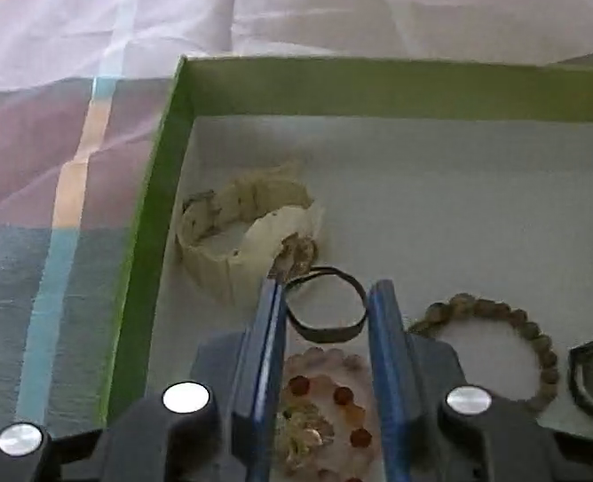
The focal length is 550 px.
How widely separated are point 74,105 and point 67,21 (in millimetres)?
107

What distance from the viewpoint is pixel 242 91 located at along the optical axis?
239 mm

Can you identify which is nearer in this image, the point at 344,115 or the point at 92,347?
the point at 92,347

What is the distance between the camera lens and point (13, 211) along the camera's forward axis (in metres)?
0.263

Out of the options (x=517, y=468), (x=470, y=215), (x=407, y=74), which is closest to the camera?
(x=517, y=468)

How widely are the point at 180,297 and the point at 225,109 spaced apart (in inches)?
3.49

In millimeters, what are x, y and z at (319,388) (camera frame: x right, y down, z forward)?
(8, 58, 208)

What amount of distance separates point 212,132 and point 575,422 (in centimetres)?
20.8

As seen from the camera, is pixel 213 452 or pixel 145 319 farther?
pixel 145 319

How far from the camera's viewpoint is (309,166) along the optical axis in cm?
26.8

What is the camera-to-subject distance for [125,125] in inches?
11.83

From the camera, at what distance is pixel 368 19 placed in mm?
370

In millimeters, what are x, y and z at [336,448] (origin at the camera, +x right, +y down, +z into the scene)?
(14, 78, 194)

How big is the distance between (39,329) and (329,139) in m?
0.163

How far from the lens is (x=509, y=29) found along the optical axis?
0.370 m

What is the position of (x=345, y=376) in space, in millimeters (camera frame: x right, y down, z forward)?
(19, 54, 212)

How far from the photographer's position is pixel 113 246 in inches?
9.95

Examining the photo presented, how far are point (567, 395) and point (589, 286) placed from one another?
0.060m

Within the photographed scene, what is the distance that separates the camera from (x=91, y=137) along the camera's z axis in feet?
0.968

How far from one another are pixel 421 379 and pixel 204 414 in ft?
0.119

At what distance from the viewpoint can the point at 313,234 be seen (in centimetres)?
21.9

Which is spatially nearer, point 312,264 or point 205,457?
point 205,457

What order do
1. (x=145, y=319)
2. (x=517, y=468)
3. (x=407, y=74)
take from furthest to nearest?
1. (x=407, y=74)
2. (x=145, y=319)
3. (x=517, y=468)
